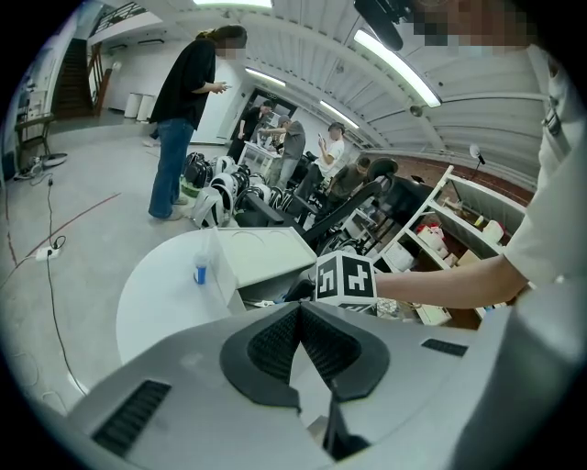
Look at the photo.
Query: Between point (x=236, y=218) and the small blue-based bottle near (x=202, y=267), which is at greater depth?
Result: Point (x=236, y=218)
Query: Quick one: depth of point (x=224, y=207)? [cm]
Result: 114.9 cm
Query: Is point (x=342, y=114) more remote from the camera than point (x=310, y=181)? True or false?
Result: True
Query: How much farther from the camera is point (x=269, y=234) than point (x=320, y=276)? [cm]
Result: 15.8 cm
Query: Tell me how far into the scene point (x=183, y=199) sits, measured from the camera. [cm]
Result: 121.2 cm
